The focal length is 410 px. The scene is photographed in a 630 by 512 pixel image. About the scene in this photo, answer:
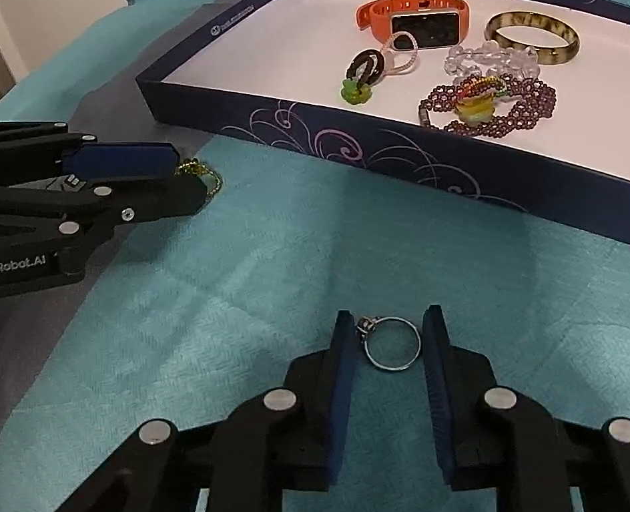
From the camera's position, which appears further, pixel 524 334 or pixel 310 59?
pixel 310 59

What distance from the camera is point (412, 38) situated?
0.211m

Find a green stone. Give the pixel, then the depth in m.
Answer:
[356, 93], 0.191 m

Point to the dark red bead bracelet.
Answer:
(490, 109)

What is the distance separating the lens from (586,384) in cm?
10.0

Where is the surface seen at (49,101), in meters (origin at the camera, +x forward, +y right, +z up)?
(0.315, -0.266, 0.138)

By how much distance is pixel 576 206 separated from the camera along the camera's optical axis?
122 mm

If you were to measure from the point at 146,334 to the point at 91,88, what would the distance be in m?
0.264

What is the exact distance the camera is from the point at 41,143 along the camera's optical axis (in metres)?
0.154

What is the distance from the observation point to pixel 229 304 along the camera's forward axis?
5.85 inches

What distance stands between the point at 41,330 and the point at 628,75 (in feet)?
1.138

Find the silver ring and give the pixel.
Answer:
(394, 342)

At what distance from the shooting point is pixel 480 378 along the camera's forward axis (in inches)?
3.43

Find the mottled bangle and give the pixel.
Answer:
(532,37)

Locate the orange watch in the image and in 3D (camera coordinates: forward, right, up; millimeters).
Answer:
[417,22], at (204, 55, 135)

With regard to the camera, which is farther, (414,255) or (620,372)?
(414,255)

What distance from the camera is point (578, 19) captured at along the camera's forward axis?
0.649 ft

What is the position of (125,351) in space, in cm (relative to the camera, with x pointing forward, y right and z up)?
(14.6, -7.6, -3.8)

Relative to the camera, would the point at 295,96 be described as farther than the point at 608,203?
Yes

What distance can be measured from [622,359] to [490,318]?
48mm

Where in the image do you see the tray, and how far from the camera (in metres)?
(517, 179), 0.129 metres

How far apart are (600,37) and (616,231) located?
0.177 meters

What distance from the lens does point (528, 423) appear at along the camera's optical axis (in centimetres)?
6.6
